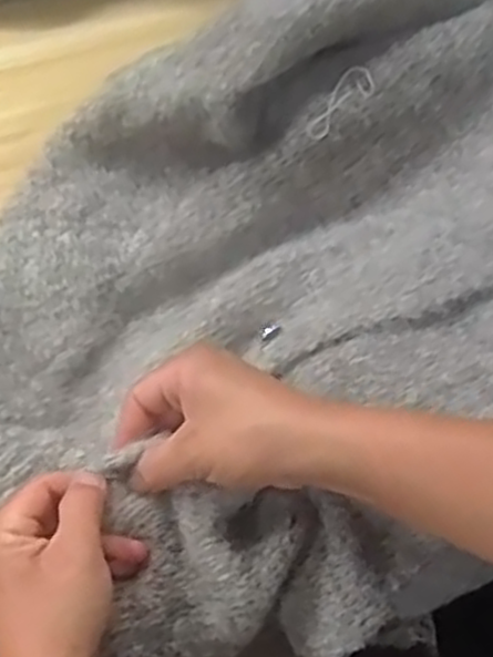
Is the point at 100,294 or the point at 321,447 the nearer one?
the point at 321,447

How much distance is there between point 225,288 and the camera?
49.1 centimetres

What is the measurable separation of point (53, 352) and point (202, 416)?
12.9 cm

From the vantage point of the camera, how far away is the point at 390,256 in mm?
487

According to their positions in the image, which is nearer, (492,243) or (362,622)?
(362,622)

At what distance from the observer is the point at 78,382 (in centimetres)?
49.1

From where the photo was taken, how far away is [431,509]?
369mm

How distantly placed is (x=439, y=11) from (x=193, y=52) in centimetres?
16.2

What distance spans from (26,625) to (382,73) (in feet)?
1.22

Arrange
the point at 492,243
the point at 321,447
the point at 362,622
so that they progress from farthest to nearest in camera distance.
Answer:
the point at 492,243 → the point at 362,622 → the point at 321,447

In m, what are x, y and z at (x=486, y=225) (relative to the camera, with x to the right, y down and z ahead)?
(0.147, -0.062, 0.495)

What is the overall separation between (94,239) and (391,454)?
0.24 meters

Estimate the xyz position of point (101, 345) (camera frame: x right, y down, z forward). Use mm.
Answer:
(-86, 11, 500)

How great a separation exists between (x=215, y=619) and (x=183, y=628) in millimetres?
20

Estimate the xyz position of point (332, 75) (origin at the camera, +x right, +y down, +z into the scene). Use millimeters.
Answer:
(55, -155, 520)

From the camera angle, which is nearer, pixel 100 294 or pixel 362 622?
pixel 362 622

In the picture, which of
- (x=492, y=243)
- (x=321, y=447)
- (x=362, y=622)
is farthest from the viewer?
(x=492, y=243)

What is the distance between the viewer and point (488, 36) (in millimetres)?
526

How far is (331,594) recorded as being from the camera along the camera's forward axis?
1.393 ft

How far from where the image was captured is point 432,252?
1.578ft

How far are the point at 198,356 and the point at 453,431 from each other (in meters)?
0.13

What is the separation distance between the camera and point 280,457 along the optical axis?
0.38m

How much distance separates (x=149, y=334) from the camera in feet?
1.67
